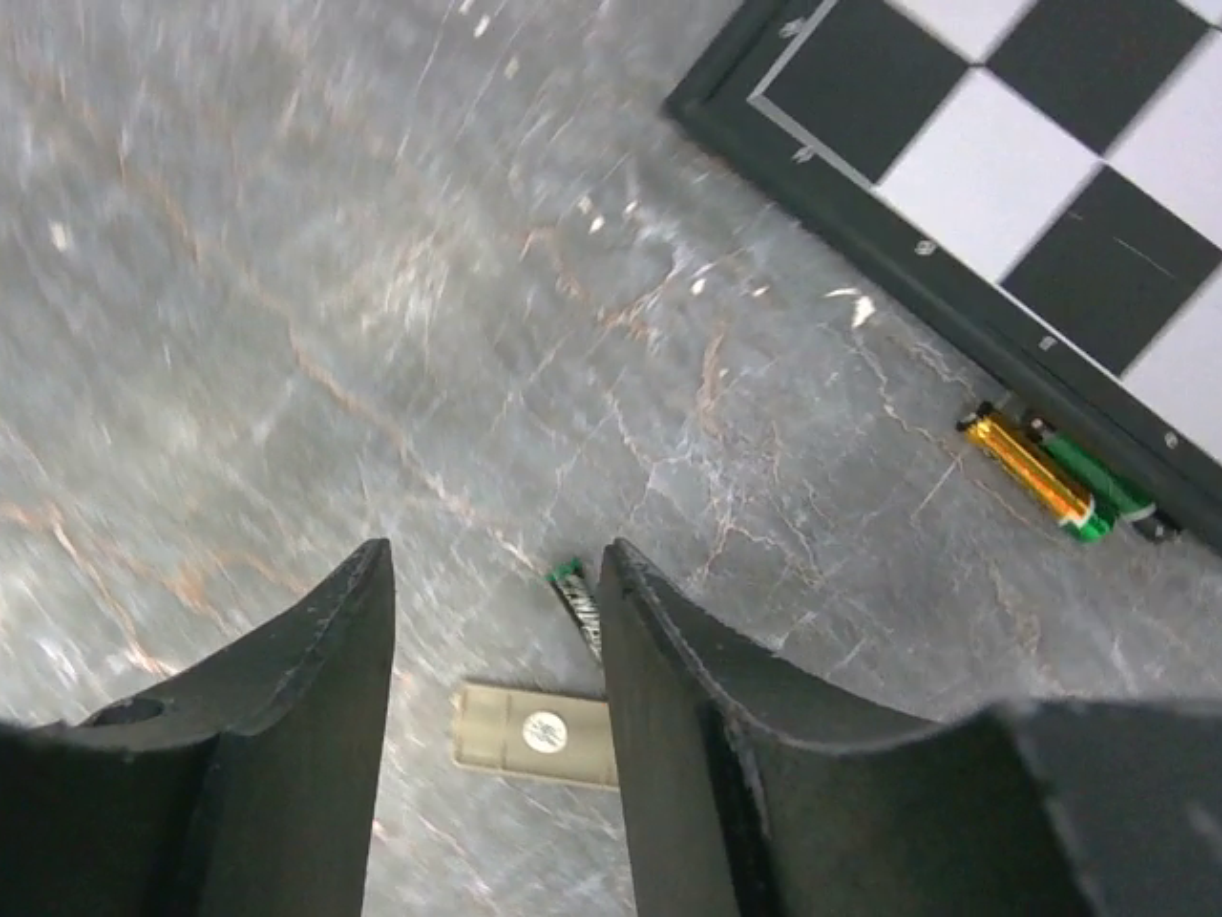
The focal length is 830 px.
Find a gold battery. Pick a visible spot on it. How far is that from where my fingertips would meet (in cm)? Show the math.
Where the fingertips would meet: pixel (496, 554), depth ≈ 15.0 cm
Gold battery: pixel (1064, 495), depth ≈ 20.1 cm
Forward = object depth − fingertip depth = 20.1 − 15.0 = 5.1 cm
Right of the fingertips ≈ 13.9 cm
Down from the fingertips ≈ -0.8 cm
Straight-line distance = √(forward² + right² + down²) = √(5.1² + 13.9² + (-0.8)²) = 14.8 cm
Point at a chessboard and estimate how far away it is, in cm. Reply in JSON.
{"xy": [1047, 153], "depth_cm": 18.5}
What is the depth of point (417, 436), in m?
0.227
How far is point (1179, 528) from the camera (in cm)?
19.8
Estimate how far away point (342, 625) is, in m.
0.100
